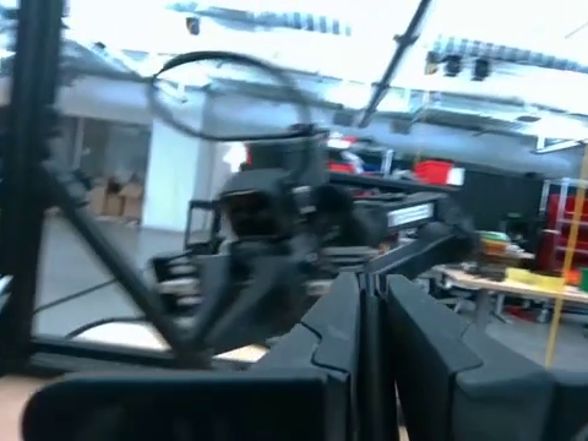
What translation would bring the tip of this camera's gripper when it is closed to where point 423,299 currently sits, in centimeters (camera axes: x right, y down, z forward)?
(0.8, -0.1, -2.3)

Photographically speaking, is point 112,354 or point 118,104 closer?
point 112,354

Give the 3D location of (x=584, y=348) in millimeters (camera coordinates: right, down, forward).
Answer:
(2449, 1080, 3096)

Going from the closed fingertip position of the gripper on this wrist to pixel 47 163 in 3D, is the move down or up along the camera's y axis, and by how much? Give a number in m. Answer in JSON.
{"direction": "up", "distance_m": 0.079}

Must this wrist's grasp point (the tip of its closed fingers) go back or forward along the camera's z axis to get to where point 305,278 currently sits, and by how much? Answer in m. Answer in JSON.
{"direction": "forward", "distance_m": 0.190}

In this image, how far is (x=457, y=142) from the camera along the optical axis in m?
4.56

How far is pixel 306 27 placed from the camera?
12.388ft

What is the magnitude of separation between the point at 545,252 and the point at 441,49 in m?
2.18

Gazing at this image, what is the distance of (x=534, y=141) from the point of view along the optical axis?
448.6cm

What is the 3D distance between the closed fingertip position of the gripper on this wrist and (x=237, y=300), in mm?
177

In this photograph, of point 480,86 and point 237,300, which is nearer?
point 237,300

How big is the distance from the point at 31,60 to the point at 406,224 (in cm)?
46.1

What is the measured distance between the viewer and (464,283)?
6.306 feet

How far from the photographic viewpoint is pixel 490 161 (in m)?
4.52

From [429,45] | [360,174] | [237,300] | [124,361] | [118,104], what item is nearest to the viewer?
[237,300]

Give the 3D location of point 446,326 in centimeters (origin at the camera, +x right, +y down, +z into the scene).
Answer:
(2.8, 2.0, 7.1)

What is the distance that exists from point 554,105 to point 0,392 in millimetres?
5134

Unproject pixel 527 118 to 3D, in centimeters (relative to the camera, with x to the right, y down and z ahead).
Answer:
(275.8, -121.2, 443.2)

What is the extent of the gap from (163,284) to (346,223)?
17.9 cm

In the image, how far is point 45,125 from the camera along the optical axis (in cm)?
44.4

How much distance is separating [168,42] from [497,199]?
3.91 meters

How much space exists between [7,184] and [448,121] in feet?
15.84

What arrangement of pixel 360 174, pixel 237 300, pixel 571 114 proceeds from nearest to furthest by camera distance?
pixel 237 300 < pixel 360 174 < pixel 571 114

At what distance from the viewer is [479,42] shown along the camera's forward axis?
3.57 metres

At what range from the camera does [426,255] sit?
568mm

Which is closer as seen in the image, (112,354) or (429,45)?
(112,354)

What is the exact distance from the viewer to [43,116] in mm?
442
